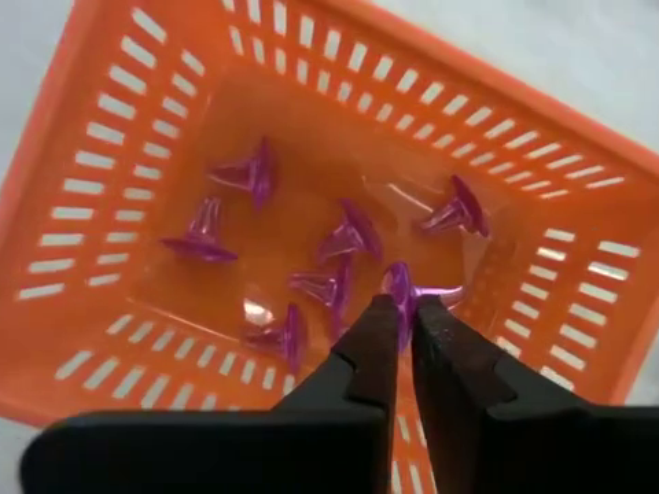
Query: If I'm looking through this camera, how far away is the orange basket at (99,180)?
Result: roughly 118 millimetres
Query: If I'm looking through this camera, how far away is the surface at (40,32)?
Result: roughly 147 millimetres
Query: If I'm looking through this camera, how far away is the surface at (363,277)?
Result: roughly 157 millimetres
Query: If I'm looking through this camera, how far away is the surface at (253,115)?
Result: roughly 149 millimetres
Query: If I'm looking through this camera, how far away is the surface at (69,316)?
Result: roughly 127 millimetres
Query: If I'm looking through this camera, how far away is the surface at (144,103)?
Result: roughly 122 millimetres
